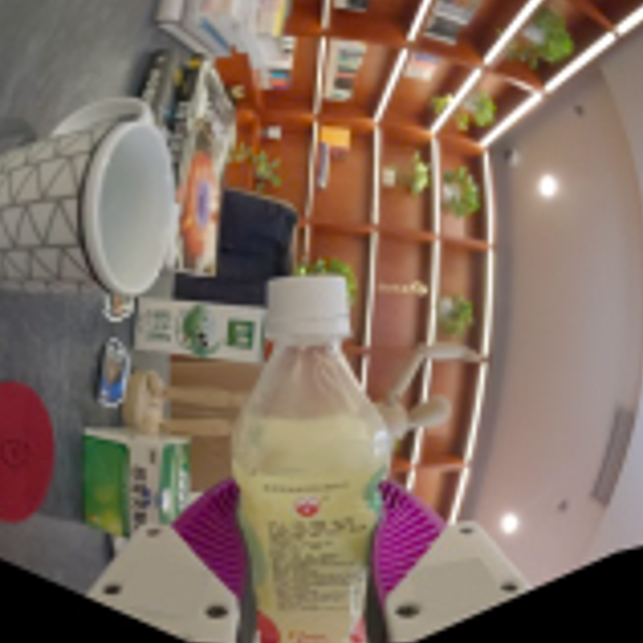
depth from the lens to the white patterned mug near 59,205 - 0.3 ft
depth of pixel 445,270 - 7.9 ft
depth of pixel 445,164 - 7.8 ft
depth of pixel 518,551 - 5.5 ft
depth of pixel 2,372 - 0.4 ft
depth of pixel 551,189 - 5.8 ft
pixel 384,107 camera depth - 6.7 ft
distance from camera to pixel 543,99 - 4.8 ft
